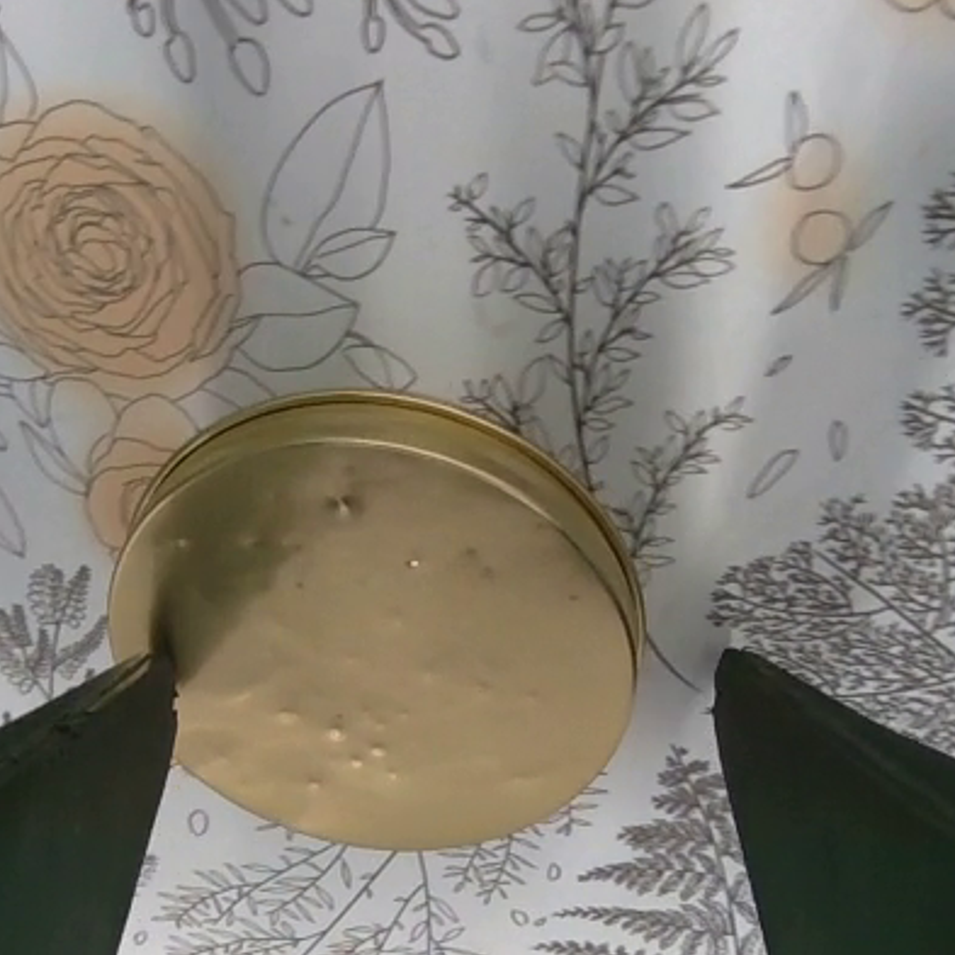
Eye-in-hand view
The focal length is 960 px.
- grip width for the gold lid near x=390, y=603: 8 cm.
